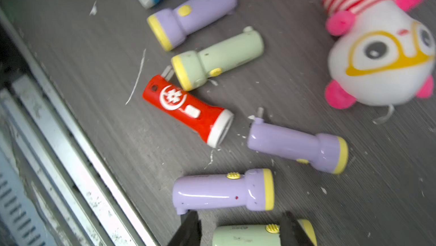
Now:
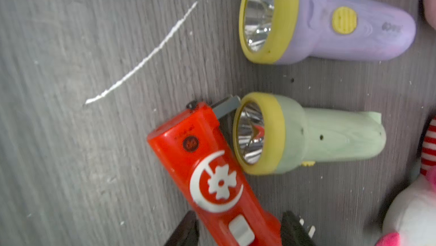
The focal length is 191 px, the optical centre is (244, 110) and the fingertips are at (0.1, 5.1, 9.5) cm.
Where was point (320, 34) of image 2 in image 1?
[177, 22]
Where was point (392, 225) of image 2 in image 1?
[334, 79]
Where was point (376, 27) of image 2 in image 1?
[202, 1]
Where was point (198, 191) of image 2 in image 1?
[164, 103]
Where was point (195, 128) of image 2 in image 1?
[153, 82]
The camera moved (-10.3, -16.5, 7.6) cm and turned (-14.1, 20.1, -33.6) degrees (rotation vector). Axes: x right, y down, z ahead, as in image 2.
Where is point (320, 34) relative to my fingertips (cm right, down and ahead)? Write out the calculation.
Same point in image 1: (177, 22)
Lens distortion: small
Without the rotation = (177, 22) rotated by (14.1, -20.1, 33.6) degrees = (175, -121)
Parallax in y = -121 - 34 = -155 px
Pixels from centre = -121 - 110 = -231 px
Depth = (focal length * move down - pixels from centre * move ahead) / parallax = (191 * (-16.5) - (-231) * 7.6) / (-155) = (-3151.5 - (-1755.6)) / (-155) = -1395.9 / (-155) = 9.0 cm
Right of the camera: about 3.6 cm
Down from the camera: about -3.3 cm
Offset = (right, down, depth) - fingertips = (3.6, -3.3, 9.0) - (0.1, 5.1, 9.5) = (3.5, -8.4, -0.5) cm
Between the fingers? no
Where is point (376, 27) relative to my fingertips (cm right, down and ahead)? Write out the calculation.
Same point in image 1: (202, 1)
Lens distortion: small
Without the rotation = (202, 1) rotated by (14.1, -20.1, 33.6) degrees = (220, -116)
Parallax in x = 220 - 376 = -156 px
Pixels from centre = 220 - 244 = -24 px
Depth = (focal length * move right - pixels from centre * move ahead) / parallax = (191 * (-10.3) - (-24) * 7.6) / (-156) = (-1967.3 - (-182.4)) / (-156) = -1784.9 / (-156) = 11.4 cm
Right of the camera: about 7.9 cm
Down from the camera: about -4.6 cm
Offset = (right, down, depth) - fingertips = (7.9, -4.6, 11.4) - (0.1, 5.1, 9.5) = (7.8, -9.7, 1.9) cm
Between the fingers? no
